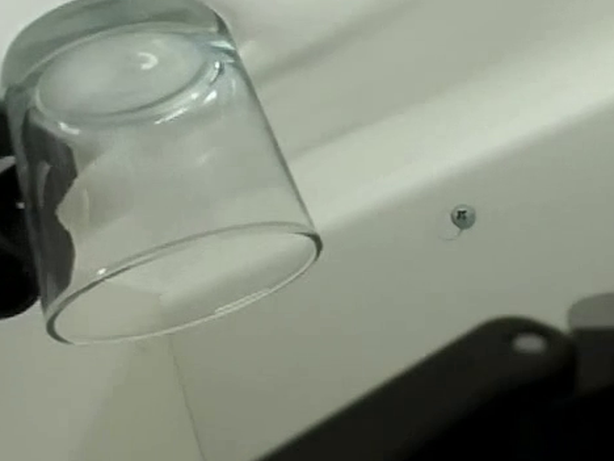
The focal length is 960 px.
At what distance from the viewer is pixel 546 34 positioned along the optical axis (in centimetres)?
40.5

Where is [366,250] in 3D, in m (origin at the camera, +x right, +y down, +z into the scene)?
(0.033, 0.010, 0.521)

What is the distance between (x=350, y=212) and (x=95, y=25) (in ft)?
0.82

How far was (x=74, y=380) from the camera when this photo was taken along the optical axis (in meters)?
0.46

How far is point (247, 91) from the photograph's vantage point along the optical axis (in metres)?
0.31

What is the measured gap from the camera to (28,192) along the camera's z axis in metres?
0.29

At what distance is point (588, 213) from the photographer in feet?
1.56

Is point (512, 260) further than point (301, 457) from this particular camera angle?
Yes

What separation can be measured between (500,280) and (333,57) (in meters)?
0.17

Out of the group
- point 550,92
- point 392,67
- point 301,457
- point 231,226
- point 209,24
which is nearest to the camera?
point 301,457

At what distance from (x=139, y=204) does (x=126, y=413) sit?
22.9 centimetres

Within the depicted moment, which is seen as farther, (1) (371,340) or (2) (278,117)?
(1) (371,340)

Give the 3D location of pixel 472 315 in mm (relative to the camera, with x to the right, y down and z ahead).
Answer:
(85, 44, 489)

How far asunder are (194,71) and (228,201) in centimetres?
4.8

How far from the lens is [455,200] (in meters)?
0.51

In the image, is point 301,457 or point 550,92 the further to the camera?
point 550,92

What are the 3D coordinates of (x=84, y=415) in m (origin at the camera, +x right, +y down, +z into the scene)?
(-0.094, 0.080, 0.453)

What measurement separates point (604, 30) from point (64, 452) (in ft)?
0.96

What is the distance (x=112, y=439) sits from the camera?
465mm

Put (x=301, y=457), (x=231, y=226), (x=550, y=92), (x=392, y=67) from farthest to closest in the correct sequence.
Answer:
(x=550, y=92) > (x=392, y=67) > (x=231, y=226) > (x=301, y=457)

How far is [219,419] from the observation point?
0.53 meters

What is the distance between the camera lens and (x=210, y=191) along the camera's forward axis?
283 millimetres

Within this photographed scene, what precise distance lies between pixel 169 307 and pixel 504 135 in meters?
0.24
